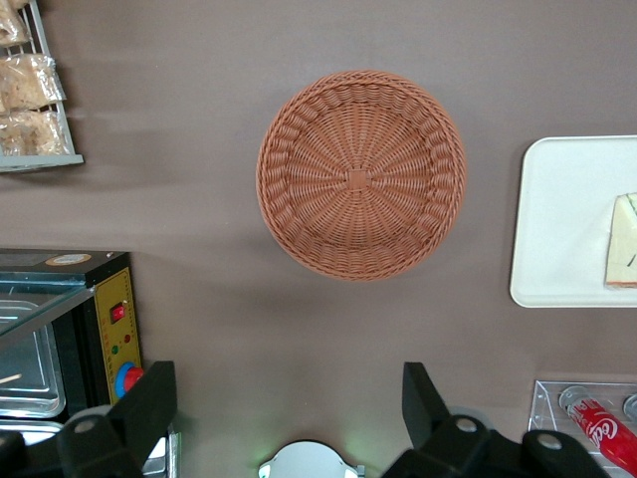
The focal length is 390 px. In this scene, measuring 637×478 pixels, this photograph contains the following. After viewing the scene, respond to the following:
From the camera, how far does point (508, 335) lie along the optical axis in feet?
2.113

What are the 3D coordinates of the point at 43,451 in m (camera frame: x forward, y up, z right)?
(0.102, -0.055, -0.073)

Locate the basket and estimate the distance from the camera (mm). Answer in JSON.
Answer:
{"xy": [361, 173], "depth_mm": 577}

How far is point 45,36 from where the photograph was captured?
0.572 m

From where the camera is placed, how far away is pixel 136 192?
24.53 inches

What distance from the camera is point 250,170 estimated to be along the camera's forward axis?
602 millimetres

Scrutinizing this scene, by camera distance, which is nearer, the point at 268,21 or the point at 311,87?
the point at 311,87

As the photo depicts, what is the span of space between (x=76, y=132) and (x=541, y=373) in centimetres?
86.4

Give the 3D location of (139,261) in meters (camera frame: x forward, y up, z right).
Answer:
(0.652, -0.029, -0.308)

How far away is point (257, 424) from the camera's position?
0.721 meters

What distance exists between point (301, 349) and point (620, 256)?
0.530 meters

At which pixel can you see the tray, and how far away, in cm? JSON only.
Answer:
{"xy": [563, 219], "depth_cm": 58.9}

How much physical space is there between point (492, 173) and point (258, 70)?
1.249 ft

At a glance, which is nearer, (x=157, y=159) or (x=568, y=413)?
(x=157, y=159)

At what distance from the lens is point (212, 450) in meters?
0.742

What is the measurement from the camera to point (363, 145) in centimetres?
56.8

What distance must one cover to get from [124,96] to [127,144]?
0.238 ft

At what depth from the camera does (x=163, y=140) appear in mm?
599

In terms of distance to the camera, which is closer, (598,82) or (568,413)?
(598,82)
